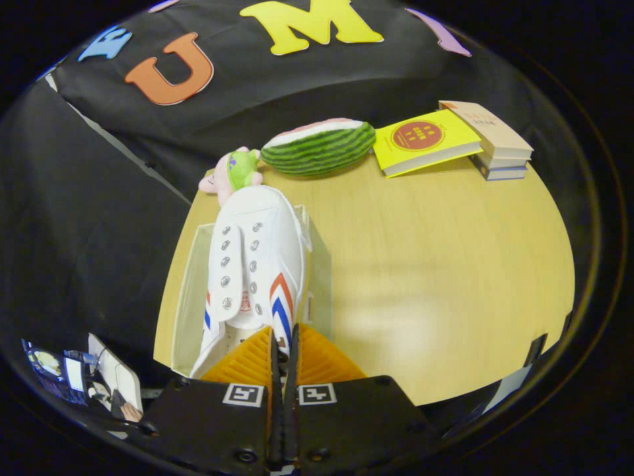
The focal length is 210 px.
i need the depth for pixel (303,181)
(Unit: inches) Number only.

21.8

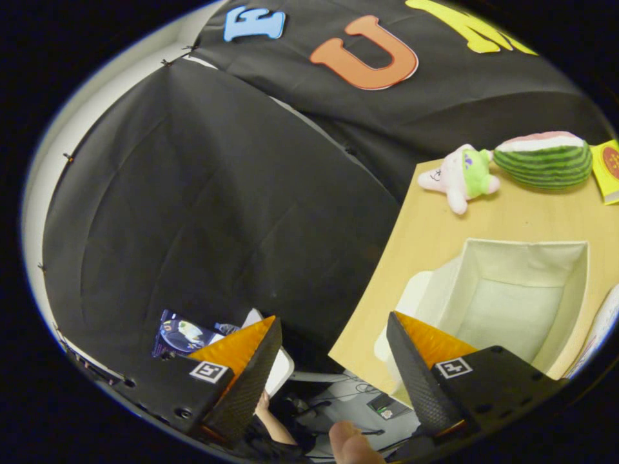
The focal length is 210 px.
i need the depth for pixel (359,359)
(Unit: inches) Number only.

15.9

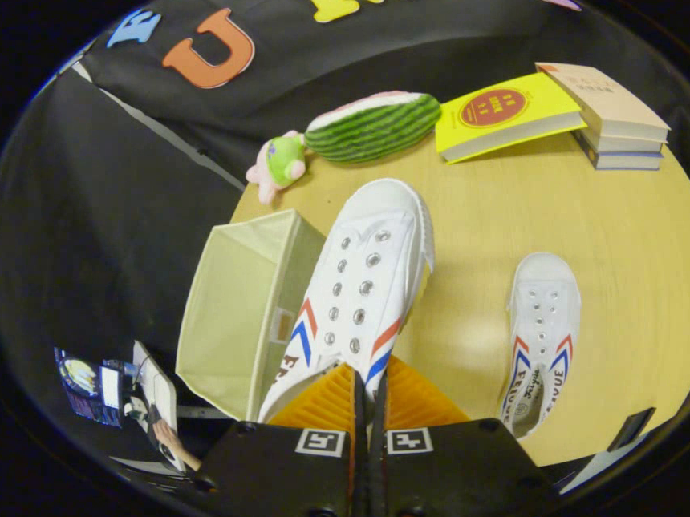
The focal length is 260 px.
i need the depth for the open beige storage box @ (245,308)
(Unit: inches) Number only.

17.1

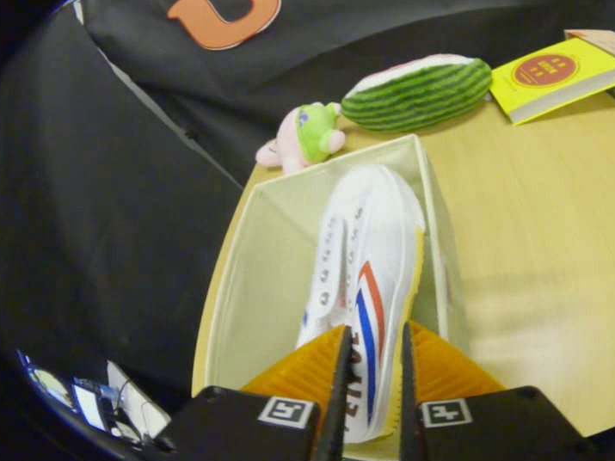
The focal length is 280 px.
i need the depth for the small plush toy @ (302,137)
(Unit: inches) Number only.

20.0

